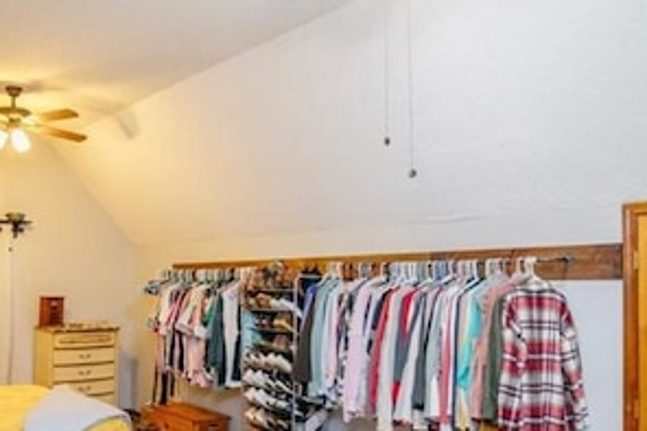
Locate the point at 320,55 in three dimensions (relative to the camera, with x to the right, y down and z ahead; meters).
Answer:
(-0.05, -0.89, 3.83)

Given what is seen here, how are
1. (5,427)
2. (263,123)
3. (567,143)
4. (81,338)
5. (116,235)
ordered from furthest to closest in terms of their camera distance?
(116,235)
(81,338)
(263,123)
(567,143)
(5,427)

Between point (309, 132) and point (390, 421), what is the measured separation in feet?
6.13

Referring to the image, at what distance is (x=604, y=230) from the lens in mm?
3680

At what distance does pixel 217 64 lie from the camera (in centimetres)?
424

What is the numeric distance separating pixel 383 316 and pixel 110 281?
380 cm

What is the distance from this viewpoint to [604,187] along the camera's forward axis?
361 cm

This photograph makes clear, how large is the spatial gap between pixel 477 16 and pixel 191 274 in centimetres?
358

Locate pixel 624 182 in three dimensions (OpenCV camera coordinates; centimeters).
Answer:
(142, -14, 354)

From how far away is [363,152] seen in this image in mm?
4213

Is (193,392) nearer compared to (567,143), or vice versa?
(567,143)

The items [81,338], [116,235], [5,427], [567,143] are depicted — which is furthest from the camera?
[116,235]

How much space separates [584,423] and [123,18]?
3206 millimetres

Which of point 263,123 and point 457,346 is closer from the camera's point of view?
point 457,346

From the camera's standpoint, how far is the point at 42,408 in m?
3.22

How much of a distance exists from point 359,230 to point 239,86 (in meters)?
1.33

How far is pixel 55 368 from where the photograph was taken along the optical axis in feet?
18.5

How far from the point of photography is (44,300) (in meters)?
6.00

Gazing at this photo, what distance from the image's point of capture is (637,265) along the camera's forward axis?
11.7 ft

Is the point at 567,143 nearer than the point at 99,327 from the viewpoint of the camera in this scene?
Yes

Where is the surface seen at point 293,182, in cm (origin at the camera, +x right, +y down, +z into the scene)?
(-24, -23, 478)

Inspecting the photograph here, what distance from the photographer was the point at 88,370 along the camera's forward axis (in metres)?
5.84

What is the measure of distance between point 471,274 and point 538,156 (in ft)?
2.55
